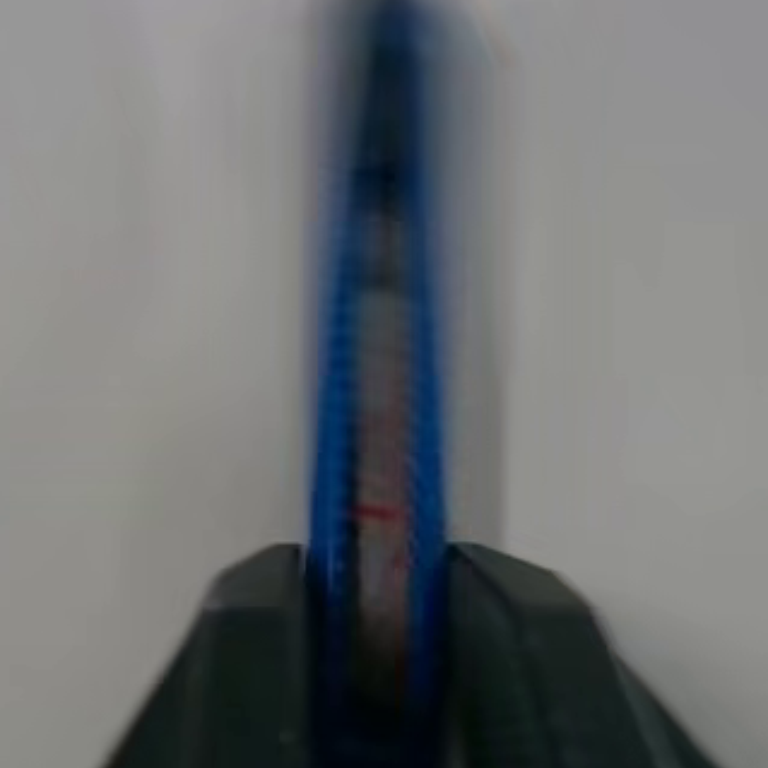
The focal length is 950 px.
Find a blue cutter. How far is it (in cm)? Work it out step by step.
Pixel: (379, 396)
Edges: (314, 426), (441, 426)
Size in pixels = 441 - 314 = 127 px
Actual size ≈ 1.3 cm
Depth = focal length · actual size / size in pixels = 950 · 1.3 / 127 = 9.7 cm
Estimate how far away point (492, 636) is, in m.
0.077
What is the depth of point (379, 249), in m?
0.103
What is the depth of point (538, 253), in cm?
12.1
